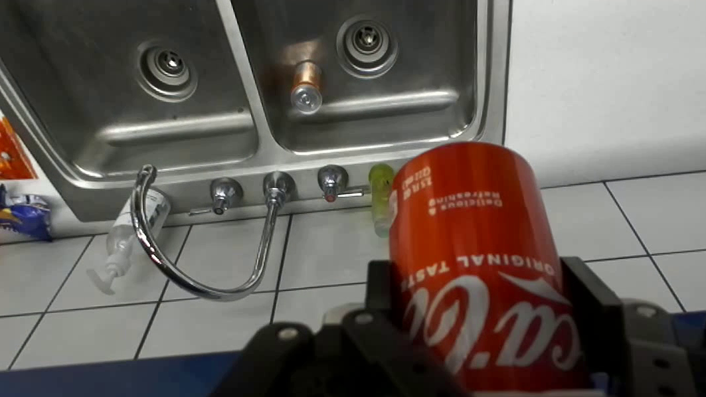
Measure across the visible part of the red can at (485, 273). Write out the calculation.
True size ≈ 5.1 cm
Edge pixels: (400, 295), (558, 255)
Apparent size = √((558 - 400)² + (295 - 255)²) = 163 px
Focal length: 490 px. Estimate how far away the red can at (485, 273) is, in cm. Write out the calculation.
Distance from the camera = focal length · true size / apparent size = 490 · 5.1 / 163 = 15.3 cm
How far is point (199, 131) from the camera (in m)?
0.957
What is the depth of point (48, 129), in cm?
84.4
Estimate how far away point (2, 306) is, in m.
0.867
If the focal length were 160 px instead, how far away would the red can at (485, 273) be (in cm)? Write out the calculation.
Distance from the camera = focal length · true size / apparent size = 160 · 5.1 / 163 = 5.0 cm
